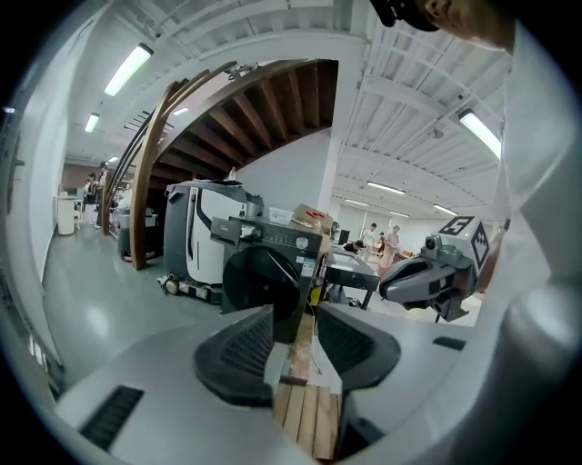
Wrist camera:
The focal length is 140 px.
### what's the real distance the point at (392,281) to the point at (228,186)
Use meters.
1.218

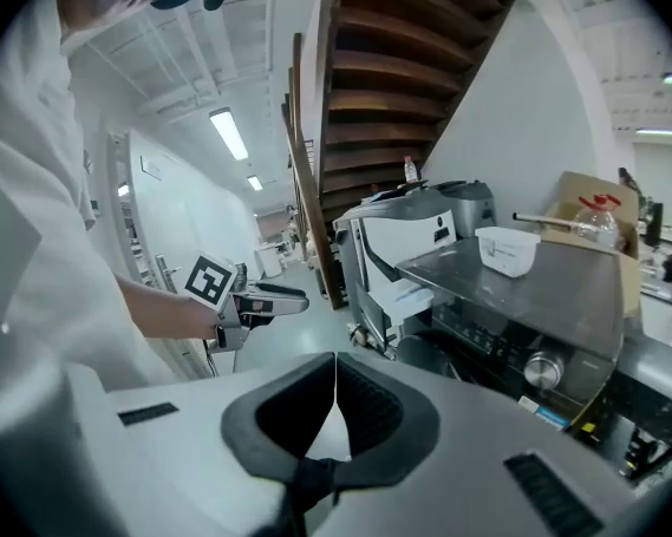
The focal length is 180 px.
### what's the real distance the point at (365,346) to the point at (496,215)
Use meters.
1.610

